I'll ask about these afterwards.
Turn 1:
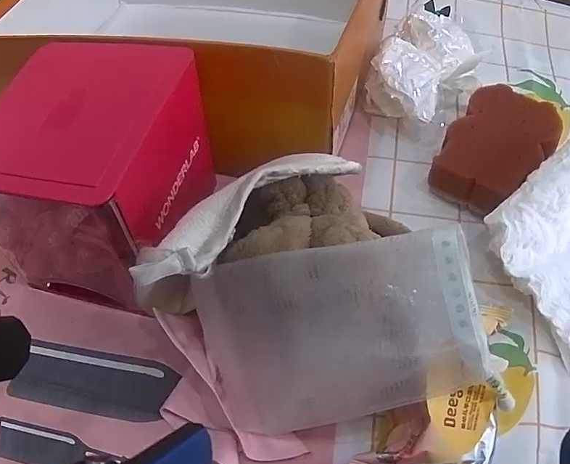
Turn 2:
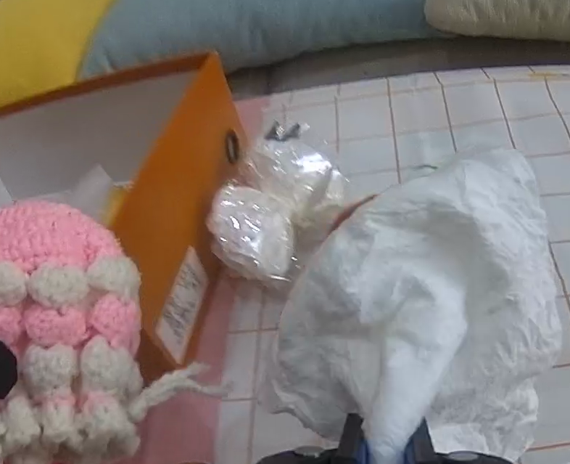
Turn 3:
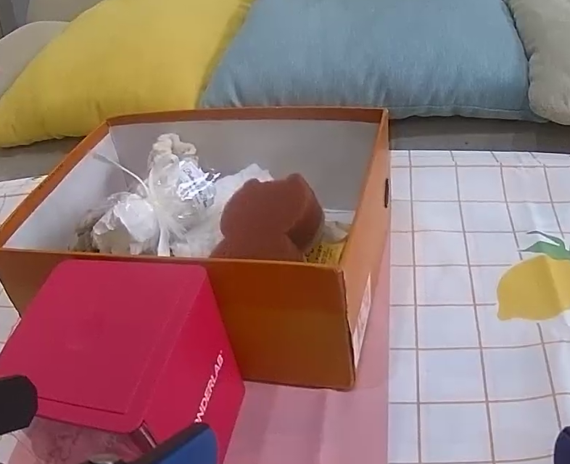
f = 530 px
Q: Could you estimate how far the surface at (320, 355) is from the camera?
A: From where the picture was taken, the surface at (320, 355) is about 36.4 cm away.
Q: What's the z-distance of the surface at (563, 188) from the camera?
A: The surface at (563, 188) appears at a camera distance of 53.2 cm.
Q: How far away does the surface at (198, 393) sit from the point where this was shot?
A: Looking through the camera, the surface at (198, 393) is about 31.7 cm away.
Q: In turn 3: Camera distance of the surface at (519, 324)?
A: Relative to the camera, the surface at (519, 324) sits at a depth of 40.5 cm.
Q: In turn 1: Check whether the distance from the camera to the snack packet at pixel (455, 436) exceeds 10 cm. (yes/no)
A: yes
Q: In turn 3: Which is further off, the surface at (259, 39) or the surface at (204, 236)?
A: Out of the surface at (259, 39) and the surface at (204, 236), the one further from the camera is the surface at (259, 39).
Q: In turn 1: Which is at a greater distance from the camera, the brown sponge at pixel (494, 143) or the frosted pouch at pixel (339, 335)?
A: Ranking the brown sponge at pixel (494, 143) and the frosted pouch at pixel (339, 335) by depth, the farther comes out as the brown sponge.
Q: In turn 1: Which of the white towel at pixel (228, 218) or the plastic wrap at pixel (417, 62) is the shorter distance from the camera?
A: Between the white towel at pixel (228, 218) and the plastic wrap at pixel (417, 62), the one more in the foreground is the white towel.
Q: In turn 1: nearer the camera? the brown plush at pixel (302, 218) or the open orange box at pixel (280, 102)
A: Between the brown plush at pixel (302, 218) and the open orange box at pixel (280, 102), the one that comes first in depth is the brown plush.
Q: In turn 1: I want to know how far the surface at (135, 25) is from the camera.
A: The surface at (135, 25) sits 53.6 cm from the camera.
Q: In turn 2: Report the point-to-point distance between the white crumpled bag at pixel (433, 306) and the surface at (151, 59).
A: The direct distance between the white crumpled bag at pixel (433, 306) and the surface at (151, 59) works out to 55.7 cm.
